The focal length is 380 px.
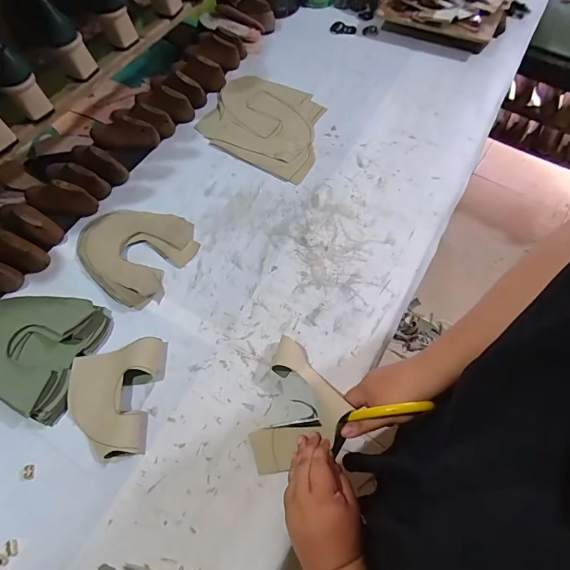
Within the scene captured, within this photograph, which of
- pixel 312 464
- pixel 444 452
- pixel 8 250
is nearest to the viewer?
pixel 444 452

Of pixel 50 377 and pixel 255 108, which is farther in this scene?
pixel 255 108

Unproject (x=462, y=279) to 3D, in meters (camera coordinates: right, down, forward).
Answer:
(0.702, -0.023, 1.498)

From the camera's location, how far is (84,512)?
1.566 ft

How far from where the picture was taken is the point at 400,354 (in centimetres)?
134.1

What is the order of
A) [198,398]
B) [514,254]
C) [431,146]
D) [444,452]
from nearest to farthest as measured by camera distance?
[444,452]
[198,398]
[431,146]
[514,254]

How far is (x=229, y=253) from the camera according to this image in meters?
0.644

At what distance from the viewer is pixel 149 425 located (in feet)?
1.706

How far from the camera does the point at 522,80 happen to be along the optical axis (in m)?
1.243

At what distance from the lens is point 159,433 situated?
1.687 feet

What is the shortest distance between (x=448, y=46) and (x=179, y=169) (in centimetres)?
67.2

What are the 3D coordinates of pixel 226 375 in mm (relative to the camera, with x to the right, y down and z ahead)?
(-85, 131, 549)

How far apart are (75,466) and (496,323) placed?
0.546m

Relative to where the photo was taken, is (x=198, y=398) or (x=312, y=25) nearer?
(x=198, y=398)

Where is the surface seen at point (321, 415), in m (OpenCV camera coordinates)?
(0.047, 0.165, 0.481)

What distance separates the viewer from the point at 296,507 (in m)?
0.404

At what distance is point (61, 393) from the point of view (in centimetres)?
52.8

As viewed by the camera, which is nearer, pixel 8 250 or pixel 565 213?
pixel 8 250

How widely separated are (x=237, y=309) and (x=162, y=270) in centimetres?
14.7

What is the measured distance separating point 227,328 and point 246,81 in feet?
1.922

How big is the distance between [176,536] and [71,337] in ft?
1.016

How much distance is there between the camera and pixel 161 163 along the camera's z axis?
741 mm

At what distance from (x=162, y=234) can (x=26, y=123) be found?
0.300m
